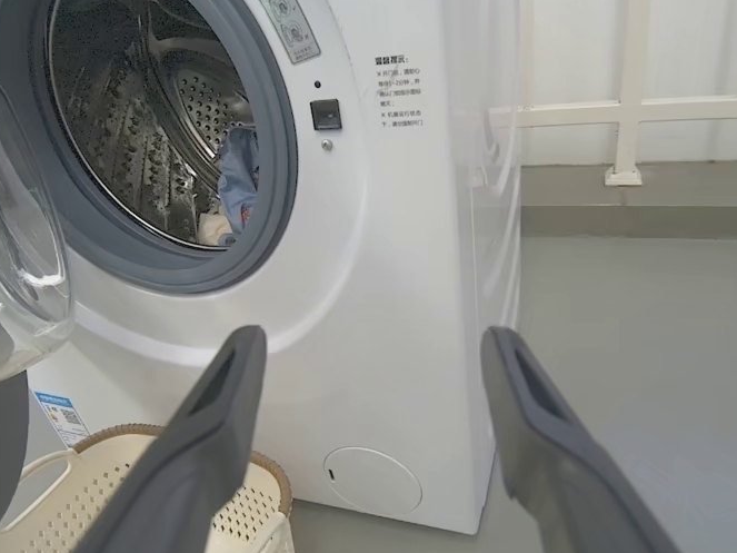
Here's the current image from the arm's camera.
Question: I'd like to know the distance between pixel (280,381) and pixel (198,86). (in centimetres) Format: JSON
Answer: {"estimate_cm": 43.7}

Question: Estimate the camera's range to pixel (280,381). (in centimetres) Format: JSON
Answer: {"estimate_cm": 52.2}

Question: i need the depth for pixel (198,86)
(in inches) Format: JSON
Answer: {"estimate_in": 28.5}

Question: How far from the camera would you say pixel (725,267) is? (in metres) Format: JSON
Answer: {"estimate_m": 0.979}

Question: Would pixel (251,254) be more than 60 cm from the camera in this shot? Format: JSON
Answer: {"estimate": false}

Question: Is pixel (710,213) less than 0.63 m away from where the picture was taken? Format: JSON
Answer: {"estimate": false}

